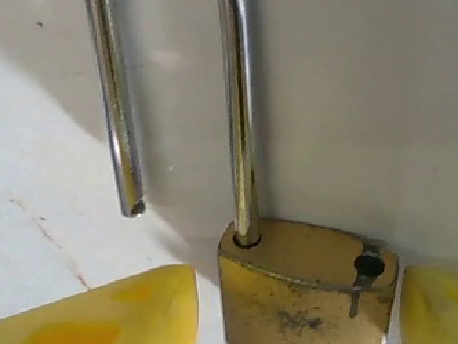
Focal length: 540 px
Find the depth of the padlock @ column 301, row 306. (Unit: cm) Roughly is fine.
9 cm
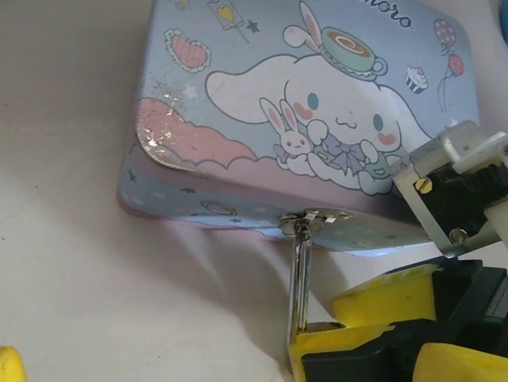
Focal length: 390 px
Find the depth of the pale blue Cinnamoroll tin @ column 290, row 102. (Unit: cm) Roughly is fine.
16 cm
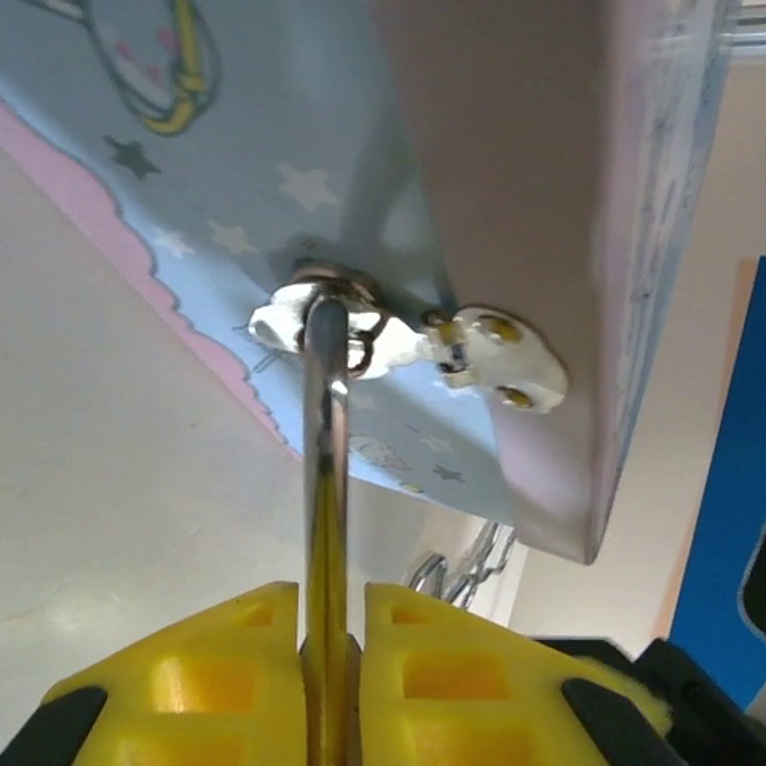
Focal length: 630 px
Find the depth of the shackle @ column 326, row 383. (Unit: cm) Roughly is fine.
8 cm
